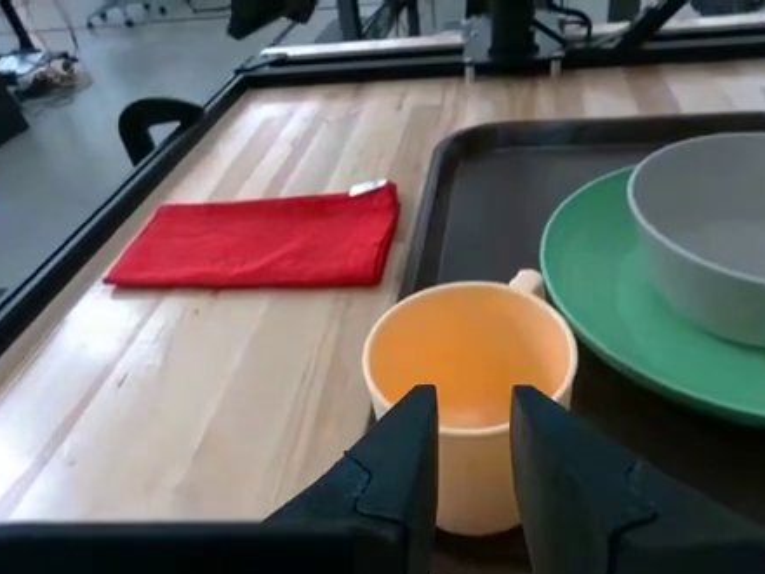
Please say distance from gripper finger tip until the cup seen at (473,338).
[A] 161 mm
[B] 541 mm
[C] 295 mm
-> A
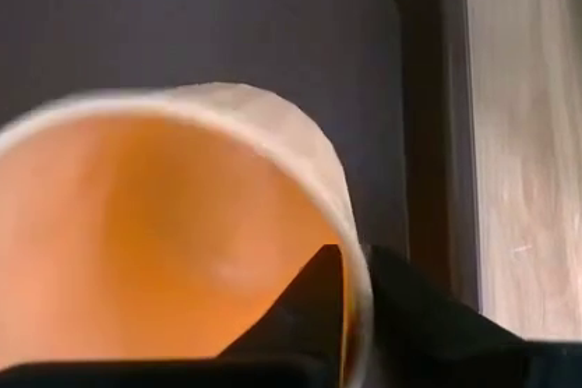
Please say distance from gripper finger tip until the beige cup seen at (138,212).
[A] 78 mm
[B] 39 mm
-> A
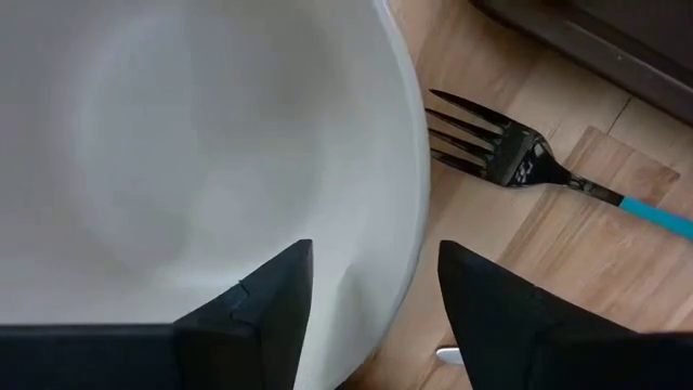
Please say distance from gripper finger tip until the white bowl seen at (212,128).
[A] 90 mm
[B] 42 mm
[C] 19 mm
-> A
